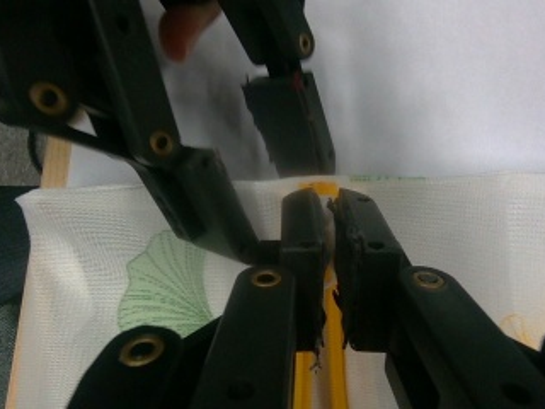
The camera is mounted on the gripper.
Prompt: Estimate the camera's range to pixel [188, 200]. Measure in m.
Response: 0.104 m

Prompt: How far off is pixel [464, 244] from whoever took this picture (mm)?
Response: 144 mm

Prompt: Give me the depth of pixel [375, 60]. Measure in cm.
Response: 17.5 cm

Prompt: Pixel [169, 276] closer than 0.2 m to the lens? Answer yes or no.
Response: Yes

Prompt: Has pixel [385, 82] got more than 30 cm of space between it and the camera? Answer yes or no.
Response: No

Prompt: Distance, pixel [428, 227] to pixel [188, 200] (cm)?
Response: 9.6 cm

